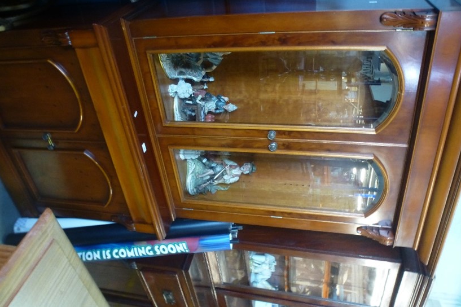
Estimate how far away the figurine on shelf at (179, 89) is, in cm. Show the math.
Edges: (167, 90), (193, 90)
Actual size ≈ 8.0 cm
Size in pixels = 193 − 167 = 26 px
Focal length ≈ 330 px
Distance = focal length × actual size ÷ size in pixels = 330 × 8.0 ÷ 26 = 101.5 cm
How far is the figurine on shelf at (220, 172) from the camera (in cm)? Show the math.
Edges: (186, 174), (254, 171)
Actual size ≈ 23.6 cm
Size in pixels = √((254 − 186)² + (174 − 171)²) = 68 px
Distance = focal length × actual size ÷ size in pixels = 330 × 23.6 ÷ 68 = 114.5 cm
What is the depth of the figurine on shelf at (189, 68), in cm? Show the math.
Edges: (158, 54), (230, 53)
Actual size ≈ 21.9 cm
Size in pixels = √((230 − 158)² + (54 − 53)²) = 72 px
Distance = focal length × actual size ÷ size in pixels = 330 × 21.9 ÷ 72 = 100.4 cm
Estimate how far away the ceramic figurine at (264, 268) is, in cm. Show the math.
Edges: (262, 253), (262, 288)
Actual size ≈ 13.6 cm
Size in pixels = 288 − 253 = 35 px
Distance = focal length × actual size ÷ size in pixels = 330 × 13.6 ÷ 35 = 128.2 cm
